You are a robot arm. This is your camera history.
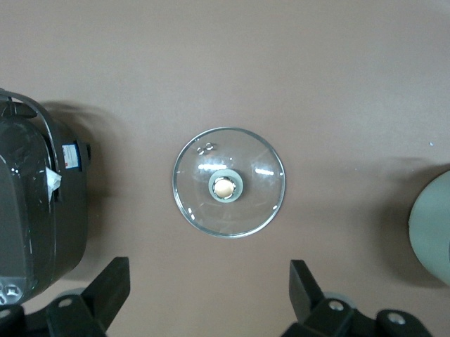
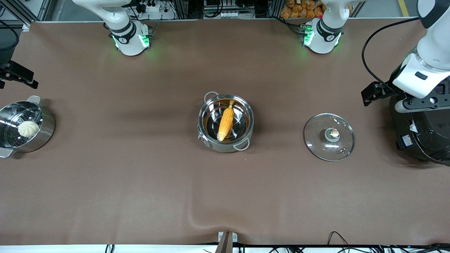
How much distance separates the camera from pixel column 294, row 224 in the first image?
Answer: 58.5 cm
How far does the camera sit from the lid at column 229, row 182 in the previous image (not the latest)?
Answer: 53.1 cm
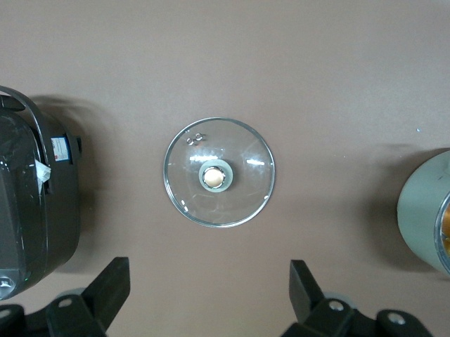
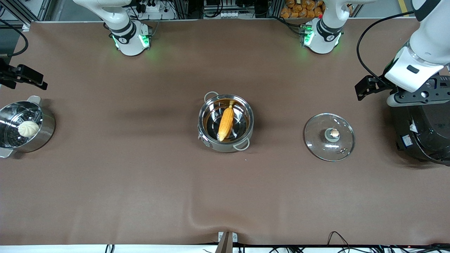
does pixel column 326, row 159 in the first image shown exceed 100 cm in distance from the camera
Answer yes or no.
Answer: No
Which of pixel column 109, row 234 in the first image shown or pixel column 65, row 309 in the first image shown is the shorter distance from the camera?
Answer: Pixel column 65, row 309 in the first image shown
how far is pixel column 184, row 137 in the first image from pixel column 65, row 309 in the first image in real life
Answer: 50.3 cm
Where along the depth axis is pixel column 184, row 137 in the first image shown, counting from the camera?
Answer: 58.6 cm
